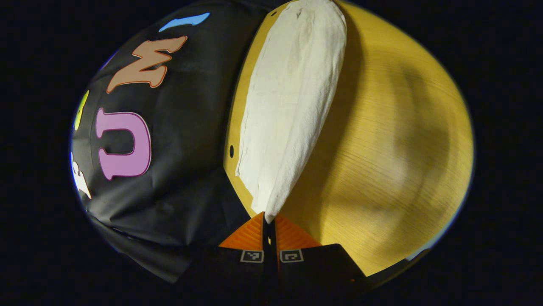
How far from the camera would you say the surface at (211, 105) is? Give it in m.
0.528 m
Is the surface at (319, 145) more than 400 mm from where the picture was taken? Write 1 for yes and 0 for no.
0
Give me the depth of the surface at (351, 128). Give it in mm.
134 mm
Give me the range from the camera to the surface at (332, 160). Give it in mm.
158 mm
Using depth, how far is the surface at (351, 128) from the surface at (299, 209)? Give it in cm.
16.4 cm
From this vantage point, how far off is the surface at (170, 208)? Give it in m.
0.490 m
